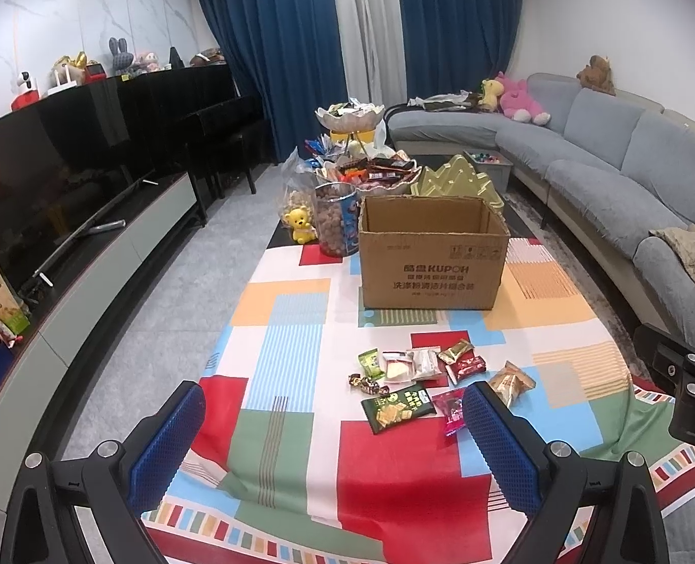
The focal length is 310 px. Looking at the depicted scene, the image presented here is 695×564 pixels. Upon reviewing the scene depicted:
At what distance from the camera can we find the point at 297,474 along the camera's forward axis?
32.3 centimetres

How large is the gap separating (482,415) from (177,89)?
233.5cm

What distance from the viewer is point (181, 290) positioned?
1.33 meters

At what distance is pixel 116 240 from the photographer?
1.05m

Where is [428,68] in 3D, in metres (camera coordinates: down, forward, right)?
(-1.893, 2.226, 0.738)

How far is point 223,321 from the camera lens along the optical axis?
1144 mm

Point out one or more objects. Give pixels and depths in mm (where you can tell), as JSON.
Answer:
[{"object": "nut jar", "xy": [335, 219], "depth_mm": 620}, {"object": "tan bag", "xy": [511, 386], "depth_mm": 346}, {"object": "tiered snack dish", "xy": [350, 118], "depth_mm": 714}, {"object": "colourful tablecloth", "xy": [287, 437], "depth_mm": 364}, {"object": "dark green cracker pack", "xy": [397, 407], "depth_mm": 377}, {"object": "pink packet", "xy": [454, 410]}]

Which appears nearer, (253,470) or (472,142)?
(253,470)

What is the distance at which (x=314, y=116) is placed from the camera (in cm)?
249.9

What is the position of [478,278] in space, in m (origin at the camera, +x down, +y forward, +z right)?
(-0.006, 0.464, 0.207)

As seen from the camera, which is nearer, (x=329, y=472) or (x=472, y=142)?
(x=329, y=472)

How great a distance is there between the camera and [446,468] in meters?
0.31

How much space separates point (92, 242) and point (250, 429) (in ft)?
4.17

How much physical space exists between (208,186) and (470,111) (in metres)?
2.10

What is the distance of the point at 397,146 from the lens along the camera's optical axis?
6.595 ft

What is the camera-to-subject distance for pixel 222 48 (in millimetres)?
2073

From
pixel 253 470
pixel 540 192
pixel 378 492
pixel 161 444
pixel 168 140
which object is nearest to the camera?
pixel 161 444

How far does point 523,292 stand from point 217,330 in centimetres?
102.5
